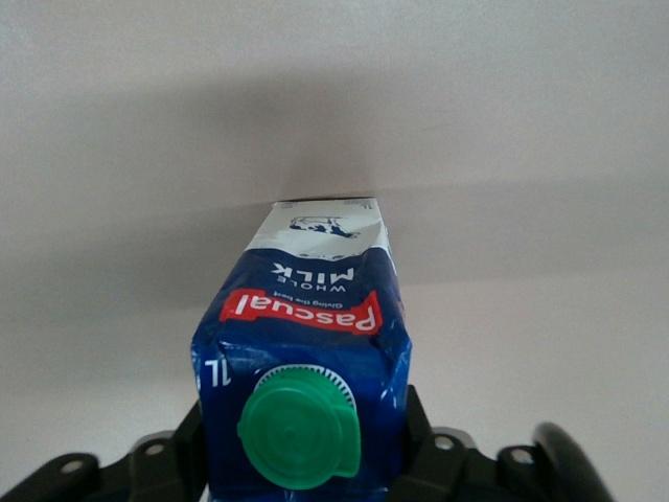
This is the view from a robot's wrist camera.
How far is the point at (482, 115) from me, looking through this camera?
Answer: 0.258 m
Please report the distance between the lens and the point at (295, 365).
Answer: 0.121 m
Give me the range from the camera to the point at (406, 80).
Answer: 0.249 m
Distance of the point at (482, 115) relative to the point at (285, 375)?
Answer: 0.217 m
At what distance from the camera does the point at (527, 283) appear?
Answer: 0.317 m
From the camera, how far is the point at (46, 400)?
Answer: 0.383 m
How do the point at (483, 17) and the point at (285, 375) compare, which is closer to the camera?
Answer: the point at (285, 375)
